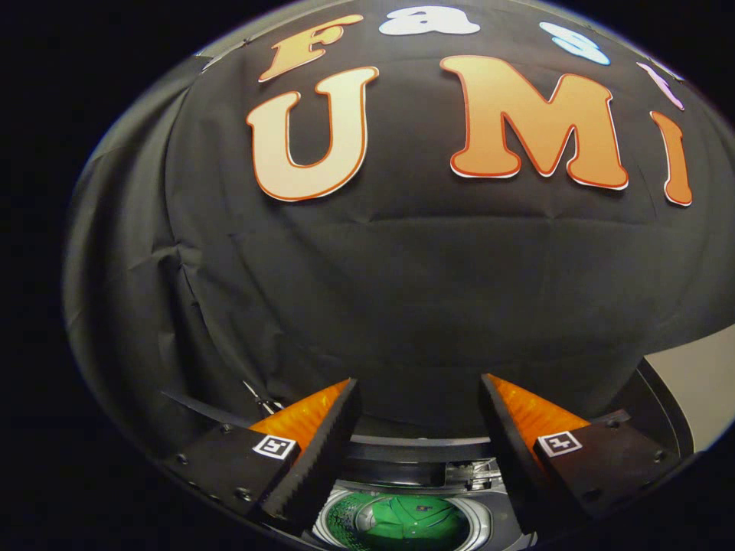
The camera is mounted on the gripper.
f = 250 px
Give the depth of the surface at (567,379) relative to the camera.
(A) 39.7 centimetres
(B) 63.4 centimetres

A

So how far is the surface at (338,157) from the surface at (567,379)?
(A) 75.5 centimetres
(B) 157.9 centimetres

A

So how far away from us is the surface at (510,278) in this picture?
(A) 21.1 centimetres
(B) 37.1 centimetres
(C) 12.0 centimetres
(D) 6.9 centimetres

B

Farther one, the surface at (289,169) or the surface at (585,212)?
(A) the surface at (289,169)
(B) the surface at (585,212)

A

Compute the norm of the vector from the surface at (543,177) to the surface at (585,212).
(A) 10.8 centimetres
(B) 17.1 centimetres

A

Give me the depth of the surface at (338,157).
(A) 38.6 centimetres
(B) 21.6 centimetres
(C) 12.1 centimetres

A

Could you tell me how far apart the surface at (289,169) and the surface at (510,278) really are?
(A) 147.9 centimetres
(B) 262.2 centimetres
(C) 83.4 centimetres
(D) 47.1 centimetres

D

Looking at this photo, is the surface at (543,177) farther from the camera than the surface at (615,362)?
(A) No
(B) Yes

A

